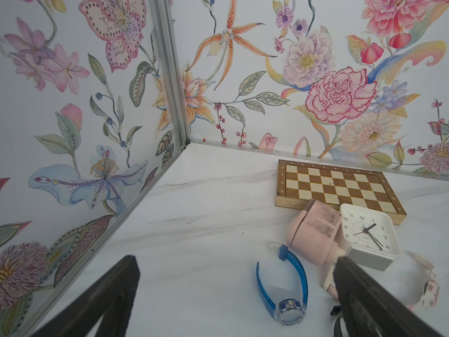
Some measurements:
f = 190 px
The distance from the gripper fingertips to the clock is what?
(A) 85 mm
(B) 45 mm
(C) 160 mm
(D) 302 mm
D
